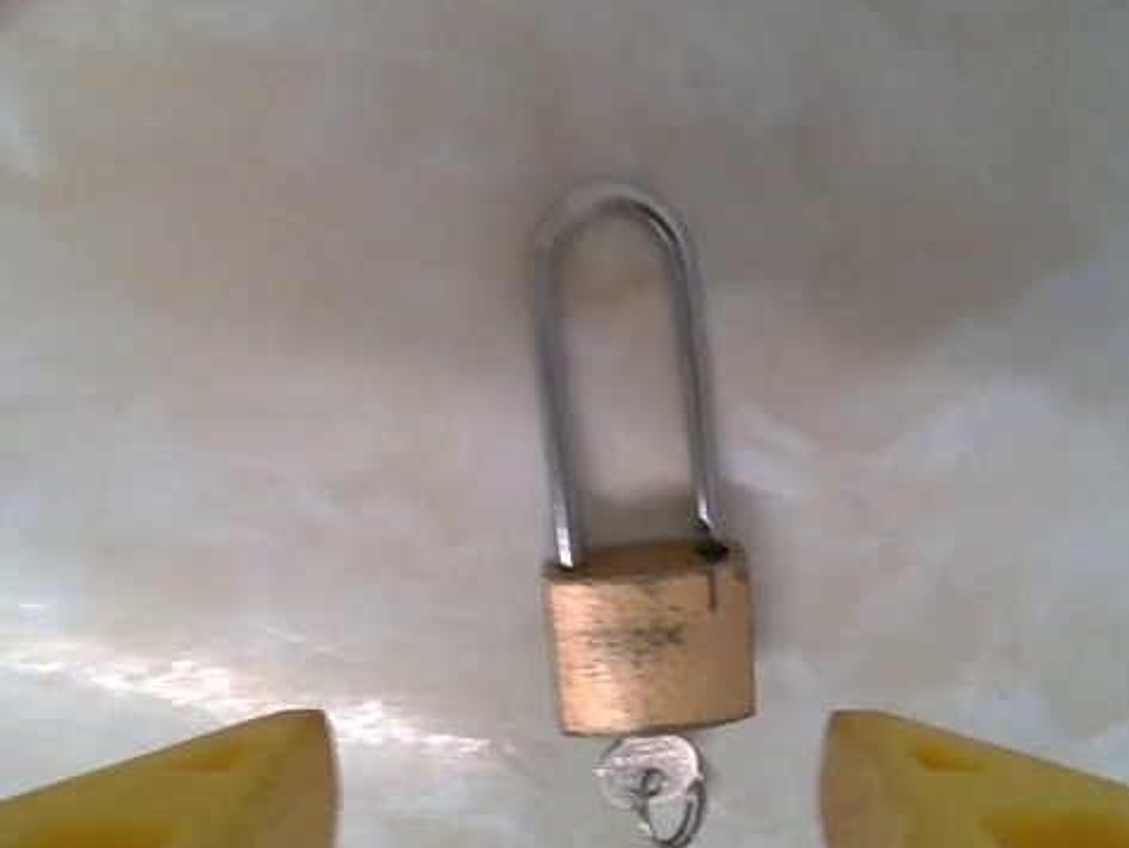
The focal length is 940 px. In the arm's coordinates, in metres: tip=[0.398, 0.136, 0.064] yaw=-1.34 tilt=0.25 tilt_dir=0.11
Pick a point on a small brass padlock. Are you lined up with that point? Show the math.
Small brass padlock: pixel (652, 638)
Spot straight below the gripper: (576, 581)
Gap right in the image ≈ 0.011 m
Gap up in the image ≈ -0.009 m
Image right, in the arm's axes = (cos(yaw), sin(yaw)) = (cos(-1.34), sin(-1.34)) = (0.229, -0.973)
Image up, in the arm's axes = (-sin(yaw), cos(yaw)) = (0.973, 0.229)
Move = gap right * image right + gap up * image up = 0.011 * (0.229, -0.973) + (-0.009) * (0.973, 0.229) = (-0.006, -0.013) m
Goal = tip + move = (0.398, 0.136) + (-0.006, -0.013) = (0.392, 0.123) m
Length of the move = sqrt((-0.006)^2 + (-0.013)^2) = 0.014 m
Lined up (within 0.02 m)? 0.014 < 0.02, so yes
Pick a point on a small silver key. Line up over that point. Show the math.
Small silver key: pixel (655, 787)
Spot straight below the gripper: (576, 581)
Gap right in the image ≈ 0.014 m
Gap up in the image ≈ -0.042 m
Image right, in the arm's axes = (cos(yaw), sin(yaw)) = (cos(-1.34), sin(-1.34)) = (0.229, -0.973)
Image up, in the arm's axes = (-sin(yaw), cos(yaw)) = (0.973, 0.229)
Move = gap right * image right + gap up * image up = 0.014 * (0.229, -0.973) + (-0.042) * (0.973, 0.229) = (-0.038, -0.023) m
Goal = tip + move = (0.398, 0.136) + (-0.038, -0.023) = (0.360, 0.113) m
Length of the move = sqrt((-0.038)^2 + (-0.023)^2) = 0.044 m
Lined up to begin with (within 0.02 m)? 0.044 >= 0.02, so no
